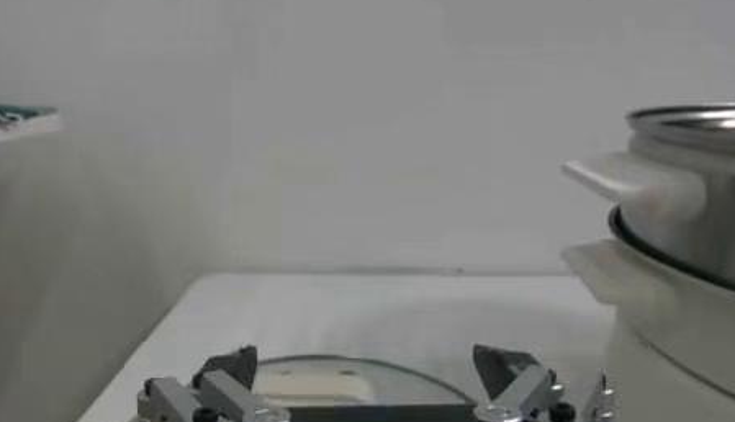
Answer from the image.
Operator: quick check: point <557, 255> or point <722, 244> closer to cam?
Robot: point <722, 244>
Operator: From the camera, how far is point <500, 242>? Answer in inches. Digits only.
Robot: 26.5
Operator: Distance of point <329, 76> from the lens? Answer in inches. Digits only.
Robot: 24.7
